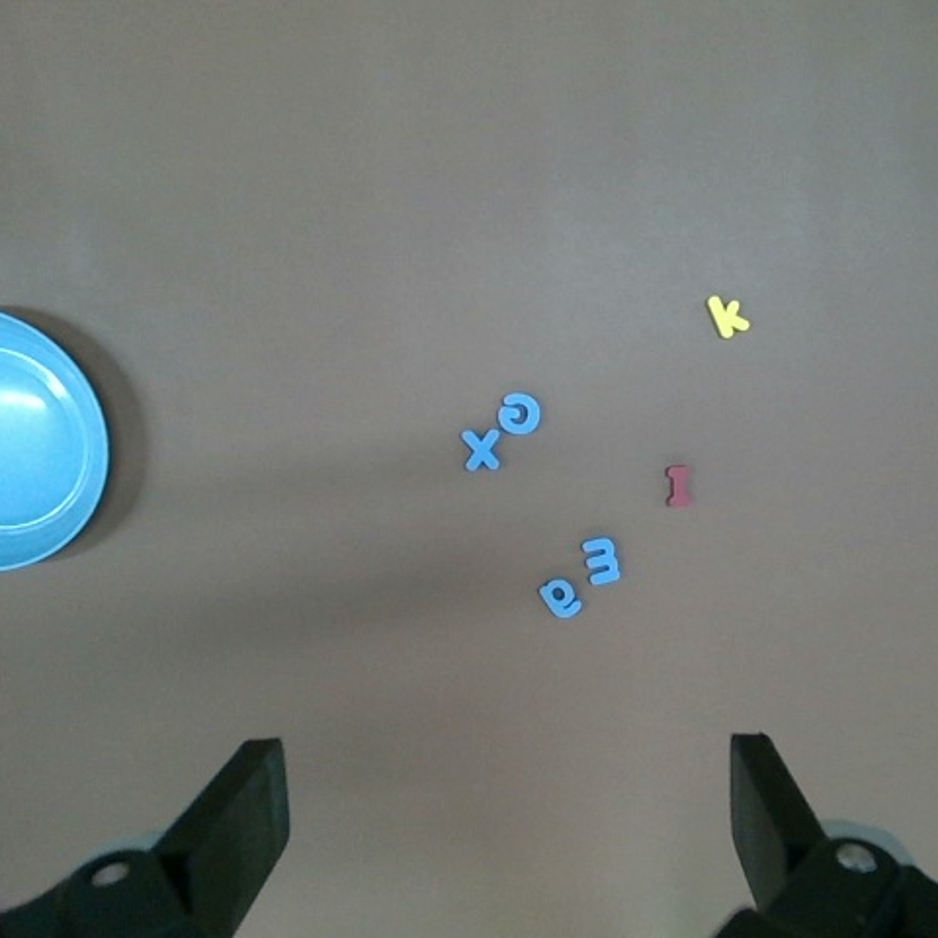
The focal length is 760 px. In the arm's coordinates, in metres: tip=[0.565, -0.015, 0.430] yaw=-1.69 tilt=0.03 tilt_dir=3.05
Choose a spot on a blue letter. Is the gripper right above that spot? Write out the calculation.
Blue letter: at (600, 552)
Spot straight below the gripper: (539, 467)
Offset right in the image ≈ 0.049 m
Offset up in the image ≈ -0.069 m
Image right, in the arm's axes = (cos(yaw), sin(yaw)) = (cos(-1.69), sin(-1.69)) = (-0.119, -0.993)
Image up, in the arm's axes = (-sin(yaw), cos(yaw)) = (0.993, -0.119)
Move = offset right * image right + offset up * image up = 0.049 * (-0.119, -0.993) + (-0.069) * (0.993, -0.119) = (-0.074, -0.040) m
Target = tip + move = (0.565, -0.015) + (-0.074, -0.040) = (0.491, -0.055) m
Distance to move = sqrt((-0.074)^2 + (-0.040)^2) = 0.084 m
Lined up (within 0.02 m)? 0.084 >= 0.02, so no
